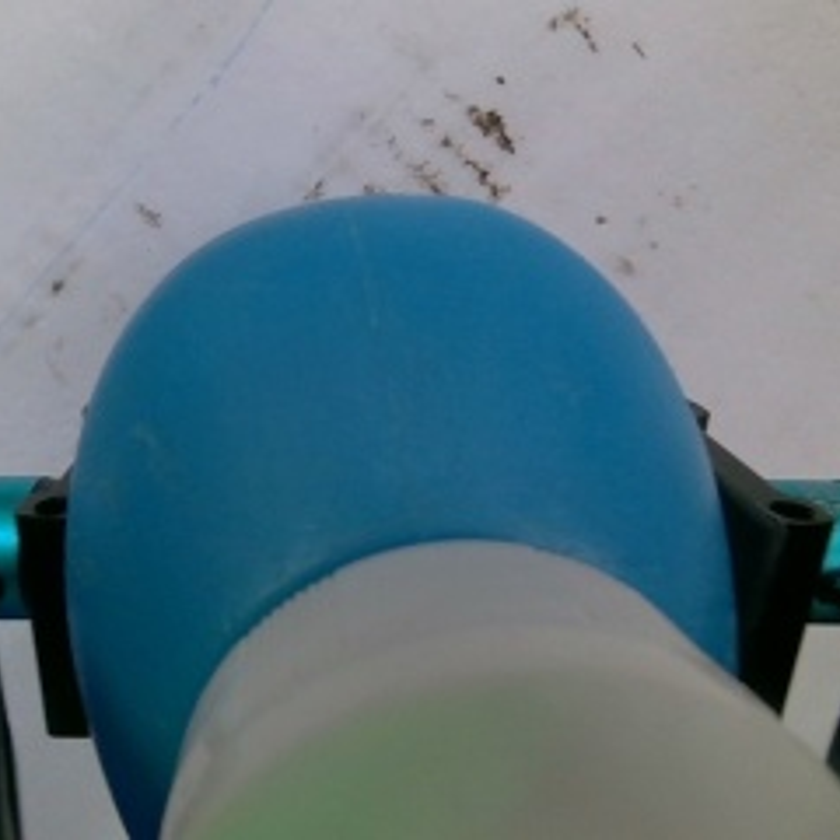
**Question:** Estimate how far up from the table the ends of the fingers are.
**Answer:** 10.3 cm

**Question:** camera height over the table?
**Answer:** 21.1 cm

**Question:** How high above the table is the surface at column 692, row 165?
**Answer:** 0.0 cm

